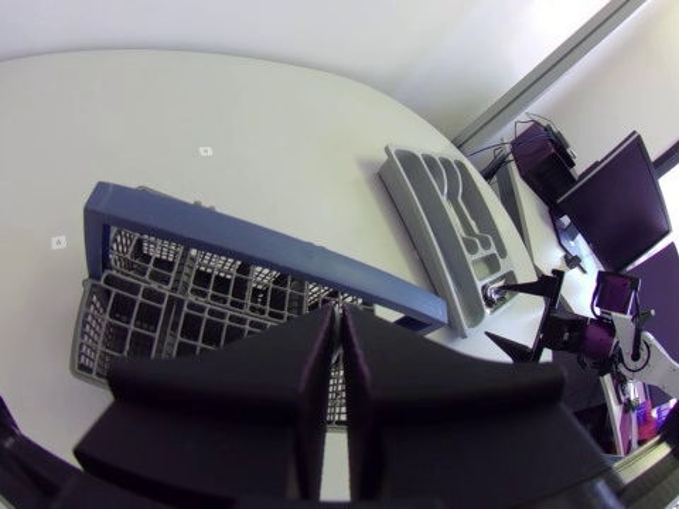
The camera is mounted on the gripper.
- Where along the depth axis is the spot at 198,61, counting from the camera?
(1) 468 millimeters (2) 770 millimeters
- (1) 468 millimeters
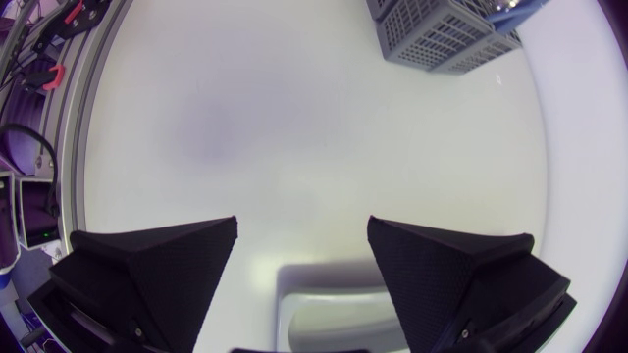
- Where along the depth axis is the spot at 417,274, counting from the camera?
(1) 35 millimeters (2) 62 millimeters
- (2) 62 millimeters
